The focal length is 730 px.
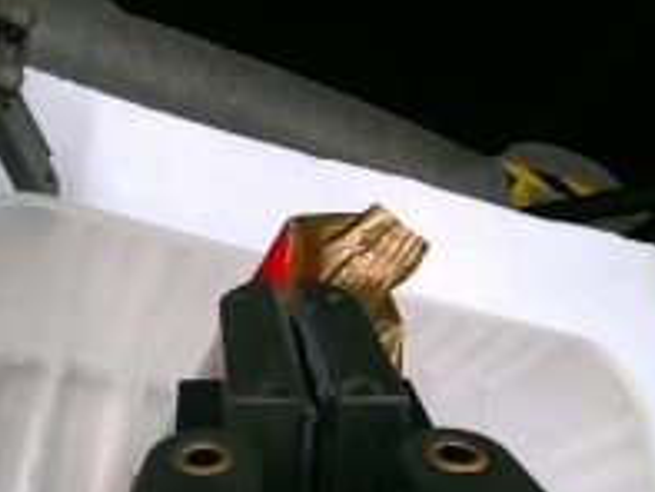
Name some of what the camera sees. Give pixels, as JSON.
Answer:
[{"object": "gold foil packet", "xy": [344, 277]}]

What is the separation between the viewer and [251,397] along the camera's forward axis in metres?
0.078

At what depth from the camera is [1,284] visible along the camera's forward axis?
0.757 ft

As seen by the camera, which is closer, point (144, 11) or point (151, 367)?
point (151, 367)

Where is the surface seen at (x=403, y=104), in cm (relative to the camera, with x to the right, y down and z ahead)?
(12.4, -23.9, 127.6)

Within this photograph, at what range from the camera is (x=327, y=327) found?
94 millimetres

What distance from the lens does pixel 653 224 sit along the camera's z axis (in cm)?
136.5

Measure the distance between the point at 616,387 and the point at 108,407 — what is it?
0.188 metres

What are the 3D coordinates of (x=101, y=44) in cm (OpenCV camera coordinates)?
(-34.9, -31.0, 109.2)

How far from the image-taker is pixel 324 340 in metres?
0.091

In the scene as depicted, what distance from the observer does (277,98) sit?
1.205 meters

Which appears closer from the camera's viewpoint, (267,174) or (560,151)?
(267,174)

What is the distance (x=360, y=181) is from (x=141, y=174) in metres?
0.121

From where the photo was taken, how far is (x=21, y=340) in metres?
0.265

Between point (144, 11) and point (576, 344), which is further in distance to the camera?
point (144, 11)

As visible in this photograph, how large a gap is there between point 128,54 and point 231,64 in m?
0.173

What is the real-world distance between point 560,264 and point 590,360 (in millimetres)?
171

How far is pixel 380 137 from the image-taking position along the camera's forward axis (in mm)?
1270
